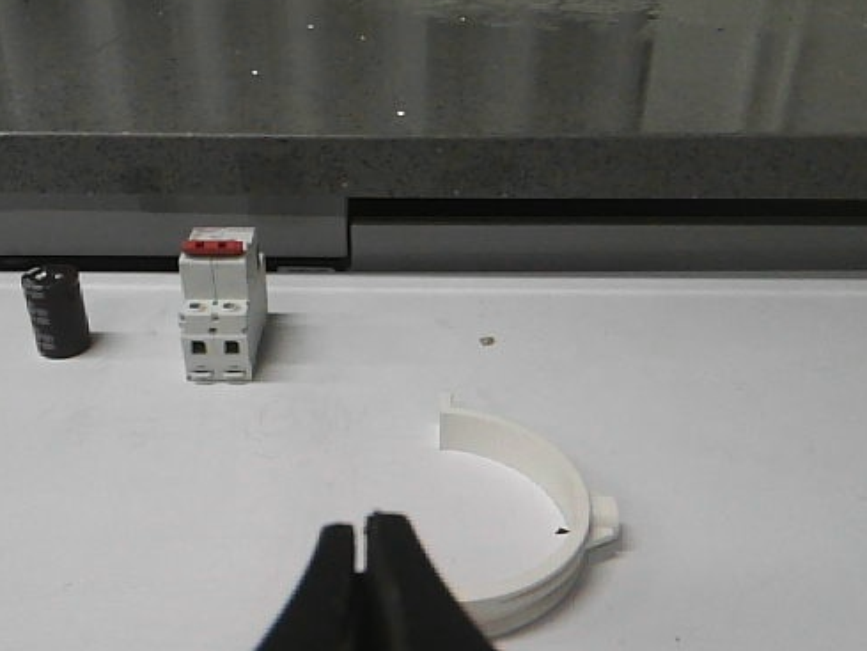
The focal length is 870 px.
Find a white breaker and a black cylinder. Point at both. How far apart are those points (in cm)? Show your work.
White breaker: pixel (224, 314), depth ≈ 45.0 cm
Black cylinder: pixel (54, 298), depth ≈ 47.6 cm
Difference in the image plane ≈ 9.7 cm
Depth difference = 47.6 − 45.0 = 2.6 cm
Straight-line distance = √(difference in the image plane² + depth difference²) = √(9.7² + 2.6²) = 10.0 cm
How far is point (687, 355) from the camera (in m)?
0.489
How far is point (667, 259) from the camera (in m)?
0.577
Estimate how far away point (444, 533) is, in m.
0.369
